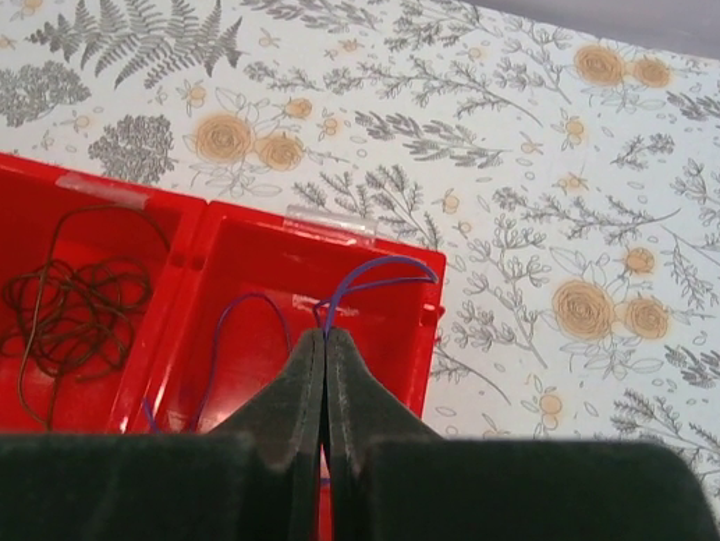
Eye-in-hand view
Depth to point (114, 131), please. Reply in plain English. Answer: It's 36.5 centimetres away.
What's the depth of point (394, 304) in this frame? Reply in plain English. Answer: Somewhere near 30.3 centimetres.
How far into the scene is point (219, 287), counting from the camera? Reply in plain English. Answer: Point (219, 287) sits about 30.6 centimetres away.
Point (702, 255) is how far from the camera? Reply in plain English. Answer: 37.3 centimetres from the camera.
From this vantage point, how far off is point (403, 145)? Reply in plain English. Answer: Point (403, 145) sits about 38.3 centimetres away.
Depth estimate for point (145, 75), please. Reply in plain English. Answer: It's about 38.5 centimetres away.
